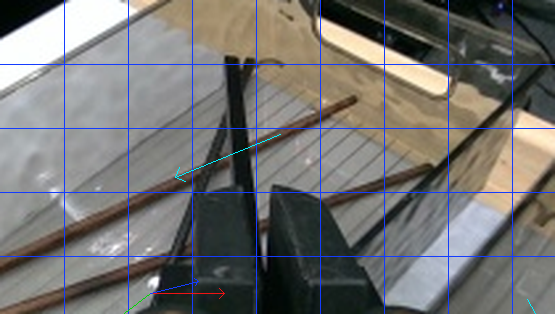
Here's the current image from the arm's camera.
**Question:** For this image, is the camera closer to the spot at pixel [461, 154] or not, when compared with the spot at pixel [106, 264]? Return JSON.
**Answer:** {"estimate": true}

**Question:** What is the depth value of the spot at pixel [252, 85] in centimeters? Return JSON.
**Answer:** {"estimate_cm": 34.4}

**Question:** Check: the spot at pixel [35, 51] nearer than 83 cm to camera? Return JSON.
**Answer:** {"estimate": true}

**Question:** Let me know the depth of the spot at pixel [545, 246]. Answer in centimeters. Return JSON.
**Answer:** {"estimate_cm": 27.3}

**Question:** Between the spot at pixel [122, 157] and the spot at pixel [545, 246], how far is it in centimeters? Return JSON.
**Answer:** {"estimate_cm": 20.8}

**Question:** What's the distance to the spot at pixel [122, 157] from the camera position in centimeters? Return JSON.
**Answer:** {"estimate_cm": 30.3}

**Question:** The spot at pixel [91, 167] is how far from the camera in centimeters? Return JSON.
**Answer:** {"estimate_cm": 28.9}

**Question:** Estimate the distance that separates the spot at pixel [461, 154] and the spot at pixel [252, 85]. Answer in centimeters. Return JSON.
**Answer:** {"estimate_cm": 16.0}

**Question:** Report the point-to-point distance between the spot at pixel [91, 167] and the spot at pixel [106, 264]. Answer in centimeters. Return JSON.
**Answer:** {"estimate_cm": 5.8}

